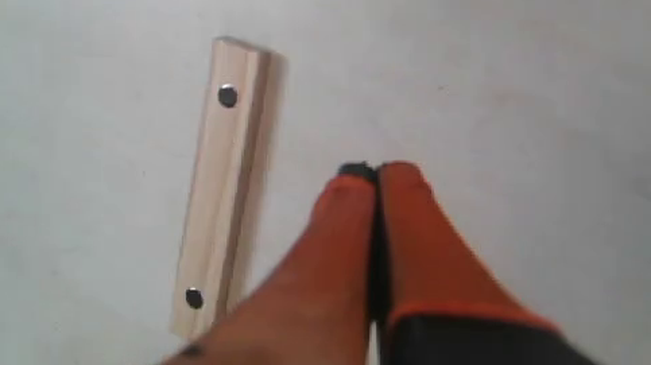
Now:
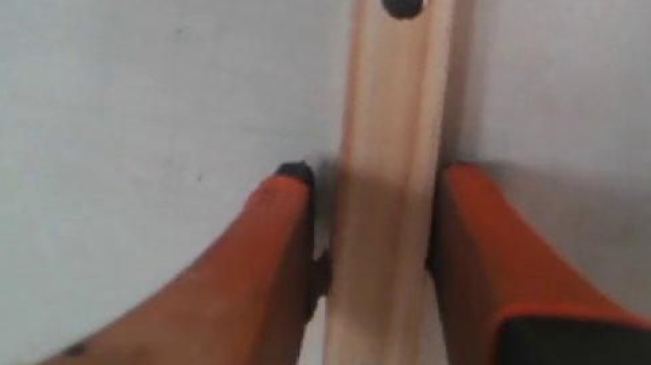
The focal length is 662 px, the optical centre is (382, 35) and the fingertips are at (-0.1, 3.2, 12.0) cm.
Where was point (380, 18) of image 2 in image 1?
[216, 105]
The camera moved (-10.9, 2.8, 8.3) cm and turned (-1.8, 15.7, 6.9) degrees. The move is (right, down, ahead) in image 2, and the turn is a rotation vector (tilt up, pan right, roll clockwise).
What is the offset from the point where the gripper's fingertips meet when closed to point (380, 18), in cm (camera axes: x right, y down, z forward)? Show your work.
In image 1: (216, 105)
Lens distortion: small
Corrected for the turn = (216, 105) rotated by (1.8, -15.7, -6.9) degrees = (15, 124)
Shift in x = 15 - 380 = -365 px
Pixels from centre = 15 - 382 = -367 px
Depth = (focal length * move right - pixels from centre * move ahead) / shift = (662 * (-10.9) - (-367) * 8.3) / (-365) = (-7215.8 - (-3046.1)) / (-365) = -4169.7 / (-365) = 11.4 cm
Right of the camera = (x - centre x) * depth / focal length = (380 - 382) * 11.4 / 662 = 0.0 cm
Down from the camera = (y - centre y) * depth / focal length = (18 - 35) * 11.4 / 662 = -0.3 cm
From the fingertips = (right, down, depth) - fingertips = (0.0, -0.3, 11.4) - (-0.1, 3.2, 12.0) = (0.1, -3.5, -0.6) cm
If I closed now, would that point be between the fingertips? no
